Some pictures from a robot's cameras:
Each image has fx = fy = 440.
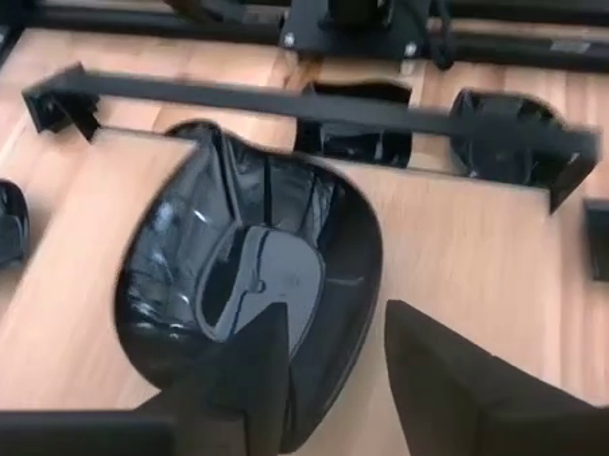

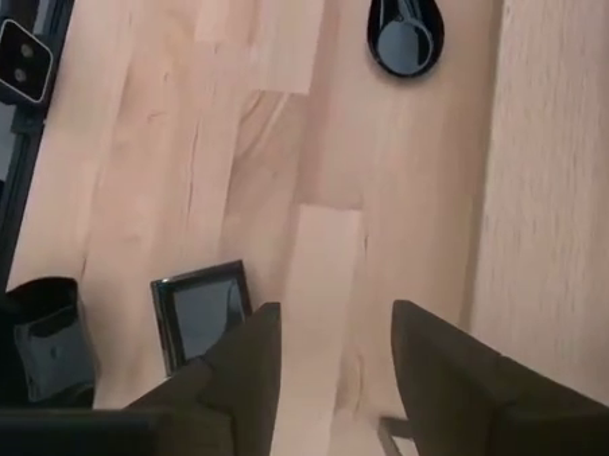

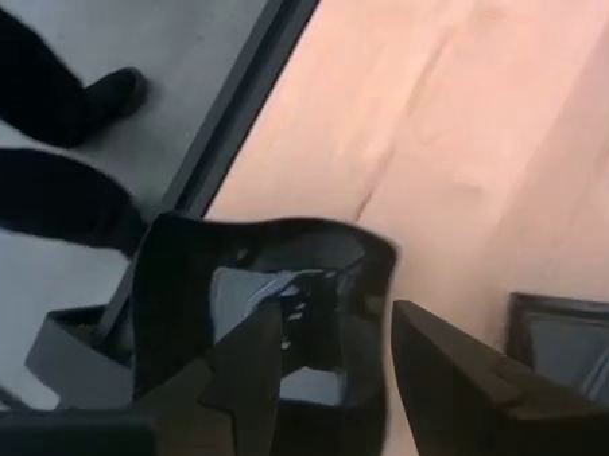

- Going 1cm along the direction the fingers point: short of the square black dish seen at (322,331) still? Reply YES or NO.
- YES
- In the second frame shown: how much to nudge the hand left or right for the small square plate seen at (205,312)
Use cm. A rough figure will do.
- Left: 7cm
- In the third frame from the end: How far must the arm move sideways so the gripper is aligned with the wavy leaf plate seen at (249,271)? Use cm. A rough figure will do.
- Left: 3cm
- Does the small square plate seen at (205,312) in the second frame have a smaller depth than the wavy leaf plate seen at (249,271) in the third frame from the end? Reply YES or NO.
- NO
